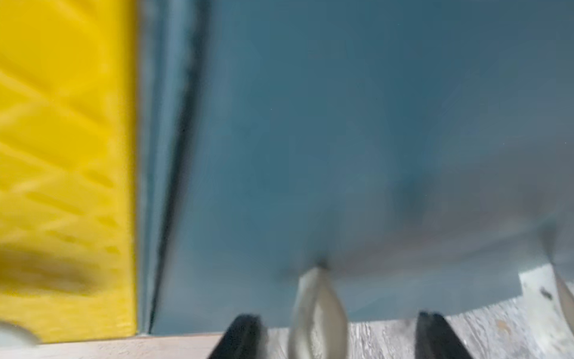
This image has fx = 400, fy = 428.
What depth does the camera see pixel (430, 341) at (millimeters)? around 87 mm
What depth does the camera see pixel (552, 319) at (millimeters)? around 115 mm
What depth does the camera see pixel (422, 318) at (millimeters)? around 95 mm
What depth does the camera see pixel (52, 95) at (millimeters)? around 51 mm
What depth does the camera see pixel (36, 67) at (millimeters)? around 47 mm
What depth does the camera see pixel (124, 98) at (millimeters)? around 52 mm
